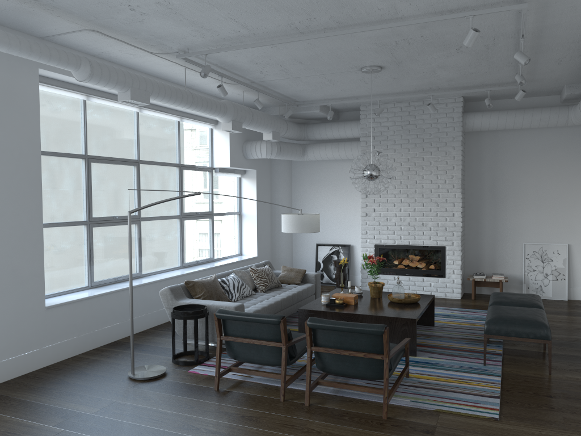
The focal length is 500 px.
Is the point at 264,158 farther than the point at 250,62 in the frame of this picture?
Yes

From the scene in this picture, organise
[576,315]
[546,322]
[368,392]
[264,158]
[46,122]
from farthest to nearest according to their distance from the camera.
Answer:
[46,122], [264,158], [576,315], [546,322], [368,392]

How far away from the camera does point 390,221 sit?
8467 millimetres

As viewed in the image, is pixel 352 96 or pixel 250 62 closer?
pixel 250 62

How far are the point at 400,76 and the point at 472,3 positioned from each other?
2512 millimetres

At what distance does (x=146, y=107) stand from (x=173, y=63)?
1.05 meters

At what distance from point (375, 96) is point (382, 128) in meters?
0.73

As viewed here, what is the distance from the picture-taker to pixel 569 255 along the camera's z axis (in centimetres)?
794

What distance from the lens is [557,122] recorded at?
7549 mm

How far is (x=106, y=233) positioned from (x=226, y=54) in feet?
56.8

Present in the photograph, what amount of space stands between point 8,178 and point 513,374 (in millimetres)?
4984

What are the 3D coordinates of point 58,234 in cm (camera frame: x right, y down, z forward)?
(-883, 61, 1913)

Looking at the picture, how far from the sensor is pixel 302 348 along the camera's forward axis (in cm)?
459

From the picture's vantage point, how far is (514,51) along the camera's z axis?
5.52 meters

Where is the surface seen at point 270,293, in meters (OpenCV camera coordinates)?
(-0.27, 0.99, 6.64)

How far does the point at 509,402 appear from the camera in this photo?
4.02m

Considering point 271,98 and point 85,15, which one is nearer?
point 85,15

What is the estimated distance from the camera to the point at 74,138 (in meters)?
20.6

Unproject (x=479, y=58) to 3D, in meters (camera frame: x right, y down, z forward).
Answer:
(2.16, -1.83, 5.75)

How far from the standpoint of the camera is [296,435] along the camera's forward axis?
3.49 meters

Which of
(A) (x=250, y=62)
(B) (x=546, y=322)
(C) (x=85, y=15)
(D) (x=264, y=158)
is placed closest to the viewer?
(C) (x=85, y=15)

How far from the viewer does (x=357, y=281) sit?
9.34 m

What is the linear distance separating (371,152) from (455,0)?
2374 millimetres
